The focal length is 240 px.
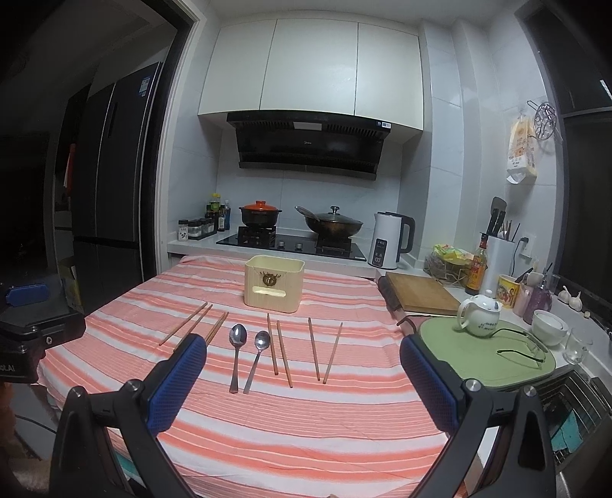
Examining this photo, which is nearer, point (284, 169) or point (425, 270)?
point (425, 270)

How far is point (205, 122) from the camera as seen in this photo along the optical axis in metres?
1.164

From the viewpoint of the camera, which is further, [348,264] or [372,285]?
[348,264]

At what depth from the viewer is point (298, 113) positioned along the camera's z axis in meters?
1.027

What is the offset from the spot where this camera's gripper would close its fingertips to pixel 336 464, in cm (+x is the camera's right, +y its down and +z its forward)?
(4.5, 23.1, 9.8)

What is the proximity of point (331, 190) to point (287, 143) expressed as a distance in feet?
1.385

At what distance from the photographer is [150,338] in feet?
1.439

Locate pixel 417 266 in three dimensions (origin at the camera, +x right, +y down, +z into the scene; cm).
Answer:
(56.3, 1.0, 105.3)

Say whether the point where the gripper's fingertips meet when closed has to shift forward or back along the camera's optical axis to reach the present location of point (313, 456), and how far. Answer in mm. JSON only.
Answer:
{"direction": "forward", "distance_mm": 110}

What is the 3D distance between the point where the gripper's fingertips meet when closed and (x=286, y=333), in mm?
447

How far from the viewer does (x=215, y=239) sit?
1210 millimetres

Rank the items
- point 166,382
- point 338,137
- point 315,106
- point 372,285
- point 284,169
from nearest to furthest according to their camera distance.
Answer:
point 166,382 < point 372,285 < point 315,106 < point 338,137 < point 284,169

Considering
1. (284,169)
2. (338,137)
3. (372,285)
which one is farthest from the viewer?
(284,169)

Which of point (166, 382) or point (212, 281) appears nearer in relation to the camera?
point (166, 382)

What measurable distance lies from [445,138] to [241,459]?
1329 millimetres

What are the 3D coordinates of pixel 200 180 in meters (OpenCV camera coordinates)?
(-0.624, -0.516, 1.286)

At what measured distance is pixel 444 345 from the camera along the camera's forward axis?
1.328ft

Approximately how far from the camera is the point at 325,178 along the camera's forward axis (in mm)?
1455

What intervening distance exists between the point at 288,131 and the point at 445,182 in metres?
0.900

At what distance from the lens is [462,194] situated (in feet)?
3.002

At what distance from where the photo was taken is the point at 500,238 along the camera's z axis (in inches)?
26.12

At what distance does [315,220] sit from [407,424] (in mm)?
981

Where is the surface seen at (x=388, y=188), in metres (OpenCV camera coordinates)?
(0.572, -0.502, 1.424)

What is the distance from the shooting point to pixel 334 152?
124.6cm

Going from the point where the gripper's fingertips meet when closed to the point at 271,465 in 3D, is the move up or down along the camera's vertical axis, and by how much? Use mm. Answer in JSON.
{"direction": "down", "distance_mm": 221}

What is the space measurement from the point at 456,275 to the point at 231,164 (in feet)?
4.938

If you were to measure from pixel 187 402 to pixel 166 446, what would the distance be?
96 mm
